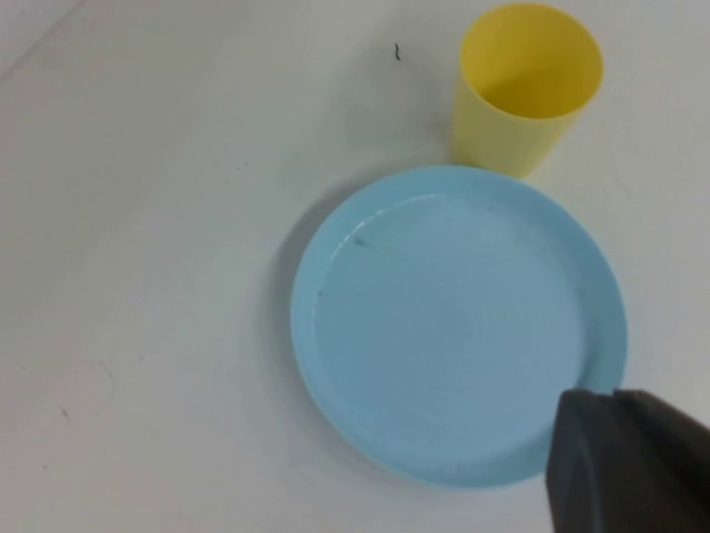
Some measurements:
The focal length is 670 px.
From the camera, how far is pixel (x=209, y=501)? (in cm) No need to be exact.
I'd say 37 cm.

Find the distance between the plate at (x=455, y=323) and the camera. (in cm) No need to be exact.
About 40 cm.

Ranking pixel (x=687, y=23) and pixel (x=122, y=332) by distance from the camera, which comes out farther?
Pixel (x=687, y=23) is the farther one.

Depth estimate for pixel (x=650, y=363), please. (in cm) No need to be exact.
It's about 40 cm away.

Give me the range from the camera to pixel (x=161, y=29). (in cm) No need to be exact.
Its depth is about 51 cm.

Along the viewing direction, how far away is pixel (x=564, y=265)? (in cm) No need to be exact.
Roughly 42 cm.

